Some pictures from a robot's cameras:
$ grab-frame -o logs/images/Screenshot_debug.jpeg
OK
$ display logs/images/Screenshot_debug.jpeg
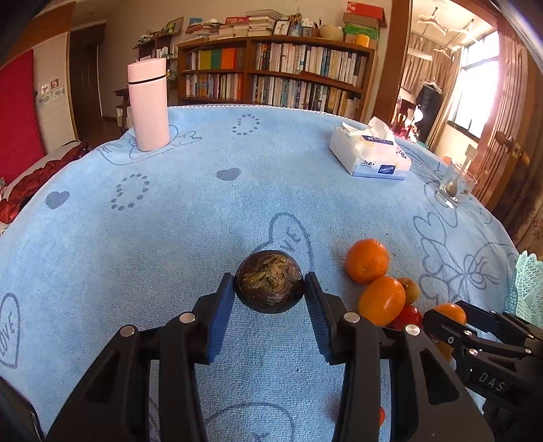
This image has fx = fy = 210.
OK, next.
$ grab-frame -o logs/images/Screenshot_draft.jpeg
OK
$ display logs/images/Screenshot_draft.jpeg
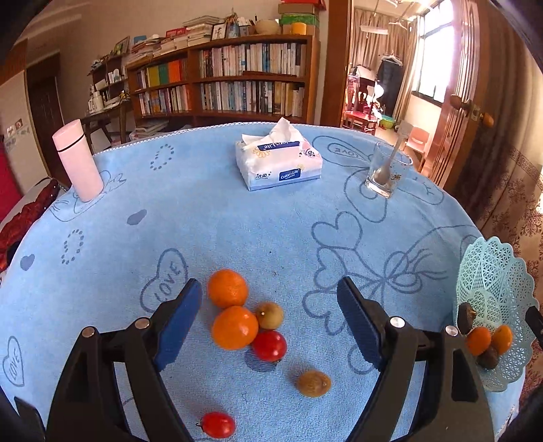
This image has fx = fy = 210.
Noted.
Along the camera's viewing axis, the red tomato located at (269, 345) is 15cm out.
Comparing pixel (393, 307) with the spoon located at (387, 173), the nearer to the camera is pixel (393, 307).
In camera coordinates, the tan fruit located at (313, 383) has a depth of 13cm.
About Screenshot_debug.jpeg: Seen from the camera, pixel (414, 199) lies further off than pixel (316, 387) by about 16cm.
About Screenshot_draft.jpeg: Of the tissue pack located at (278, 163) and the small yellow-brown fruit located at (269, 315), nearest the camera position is the small yellow-brown fruit.
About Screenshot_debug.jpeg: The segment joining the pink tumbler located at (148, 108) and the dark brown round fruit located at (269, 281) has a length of 31cm.
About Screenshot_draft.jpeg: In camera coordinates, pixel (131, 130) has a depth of 158cm.
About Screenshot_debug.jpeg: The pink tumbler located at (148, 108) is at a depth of 25cm.
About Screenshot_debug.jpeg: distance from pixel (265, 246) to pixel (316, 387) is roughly 12cm
